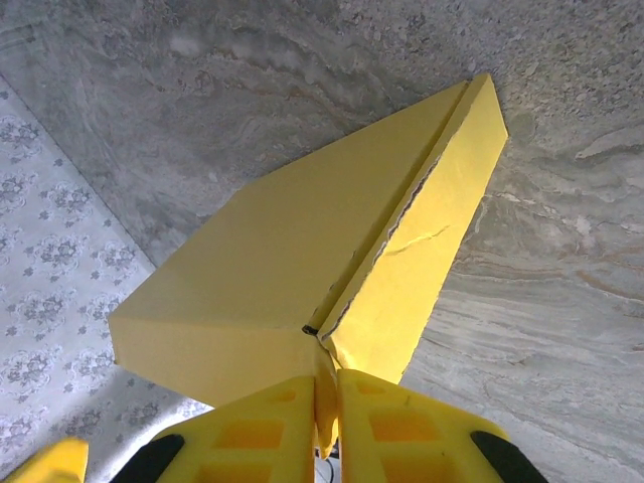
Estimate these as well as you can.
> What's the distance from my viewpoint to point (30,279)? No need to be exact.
Approx. 0.58m
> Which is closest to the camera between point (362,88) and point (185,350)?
Point (185,350)
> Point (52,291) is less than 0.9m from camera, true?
Yes
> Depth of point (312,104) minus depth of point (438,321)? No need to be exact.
Approx. -0.05m
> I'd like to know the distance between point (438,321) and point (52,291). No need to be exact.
Approx. 0.59m
